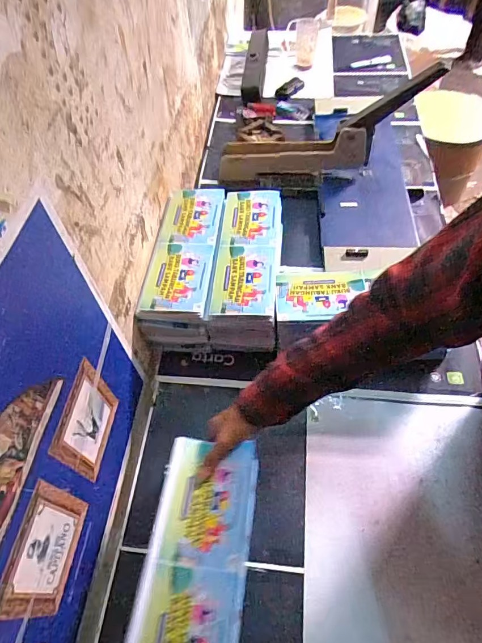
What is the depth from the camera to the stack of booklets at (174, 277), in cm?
78.5
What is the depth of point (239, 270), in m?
0.72
